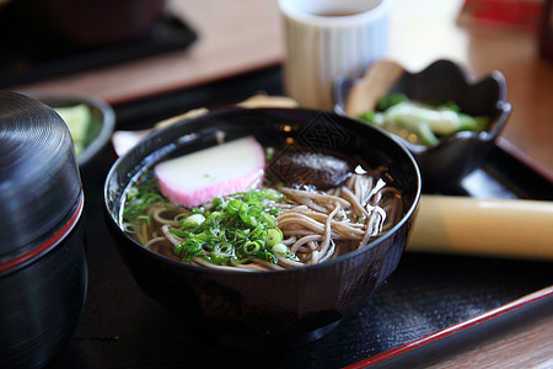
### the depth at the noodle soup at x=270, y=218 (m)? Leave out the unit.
0.441

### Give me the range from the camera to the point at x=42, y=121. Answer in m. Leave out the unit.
0.411

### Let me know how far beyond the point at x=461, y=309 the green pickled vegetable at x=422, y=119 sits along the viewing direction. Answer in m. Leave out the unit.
0.110

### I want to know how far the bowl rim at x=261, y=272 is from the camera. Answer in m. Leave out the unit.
0.393

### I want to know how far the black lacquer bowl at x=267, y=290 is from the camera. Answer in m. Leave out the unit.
0.400

